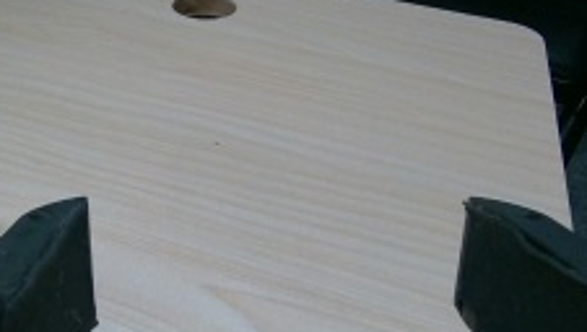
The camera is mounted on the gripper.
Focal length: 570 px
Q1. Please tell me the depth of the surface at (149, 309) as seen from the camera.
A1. 208 millimetres.

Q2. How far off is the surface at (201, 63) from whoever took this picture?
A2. 366 millimetres.

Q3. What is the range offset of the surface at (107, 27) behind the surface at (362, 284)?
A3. 159 millimetres.

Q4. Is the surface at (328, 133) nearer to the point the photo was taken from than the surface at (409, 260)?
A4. No.

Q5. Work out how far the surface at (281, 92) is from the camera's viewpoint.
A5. 348 millimetres.

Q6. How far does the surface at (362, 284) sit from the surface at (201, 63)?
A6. 196 millimetres.

